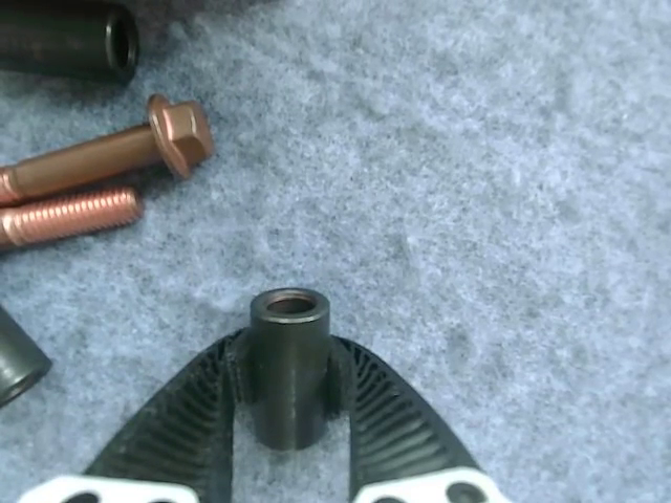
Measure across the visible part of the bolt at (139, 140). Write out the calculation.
Real size: about 4.7 cm
Edges: (22, 160), (209, 129)
Apparent size = sqrt((209 - 22)^2 + (160 - 129)^2) = 190 px
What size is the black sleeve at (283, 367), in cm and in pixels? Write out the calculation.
Real size: about 3.7 cm
Edges: (280, 451), (287, 289)
Apparent size = sqrt((287 - 280)^2 + (451 - 289)^2) = 162 px
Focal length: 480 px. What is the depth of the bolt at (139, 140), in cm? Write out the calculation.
Distance = focal length * real size / apparent size = 480 * 4.7 / 190 = 11.9 cm
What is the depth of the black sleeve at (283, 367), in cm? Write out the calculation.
Distance = focal length * real size / apparent size = 480 * 3.7 / 162 = 11.0 cm
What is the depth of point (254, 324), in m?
0.11
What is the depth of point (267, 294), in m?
0.11
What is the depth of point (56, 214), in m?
0.12
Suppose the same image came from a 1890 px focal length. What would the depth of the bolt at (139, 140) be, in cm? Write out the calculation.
Distance = focal length * real size / apparent size = 1890 * 4.7 / 190 = 46.8 cm
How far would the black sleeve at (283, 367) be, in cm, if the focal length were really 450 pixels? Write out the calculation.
Distance = focal length * real size / apparent size = 450 * 3.7 / 162 = 10.3 cm
